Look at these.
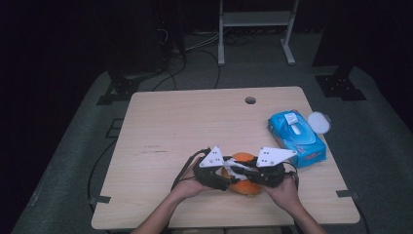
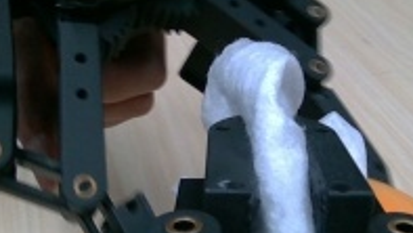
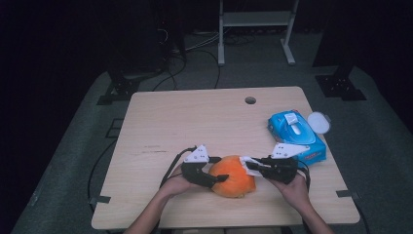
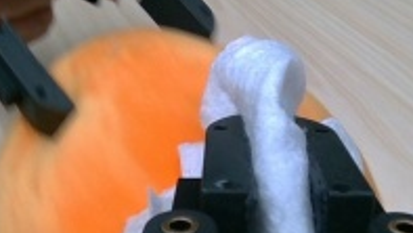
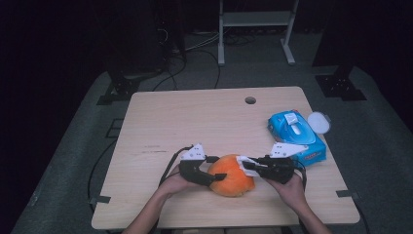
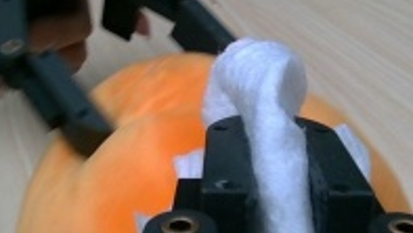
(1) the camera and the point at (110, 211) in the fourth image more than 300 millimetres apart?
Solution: nope
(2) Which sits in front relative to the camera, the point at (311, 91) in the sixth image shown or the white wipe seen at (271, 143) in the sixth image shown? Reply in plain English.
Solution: Looks like the white wipe seen at (271, 143) in the sixth image shown.
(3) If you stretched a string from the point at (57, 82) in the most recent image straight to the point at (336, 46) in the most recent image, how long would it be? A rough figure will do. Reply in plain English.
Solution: Best guess: 223 millimetres.
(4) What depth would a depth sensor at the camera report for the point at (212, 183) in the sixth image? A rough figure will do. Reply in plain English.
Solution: Approximately 75 millimetres.
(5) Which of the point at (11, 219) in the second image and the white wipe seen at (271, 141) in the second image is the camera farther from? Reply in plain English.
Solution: I think the point at (11, 219) in the second image.
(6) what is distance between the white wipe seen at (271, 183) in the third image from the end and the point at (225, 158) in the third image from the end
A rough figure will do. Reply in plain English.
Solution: I get 10 millimetres.
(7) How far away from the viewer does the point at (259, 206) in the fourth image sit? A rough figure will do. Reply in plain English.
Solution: The camera is 84 millimetres from the point at (259, 206) in the fourth image.
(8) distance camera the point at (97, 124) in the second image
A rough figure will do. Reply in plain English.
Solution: Approximately 117 millimetres.
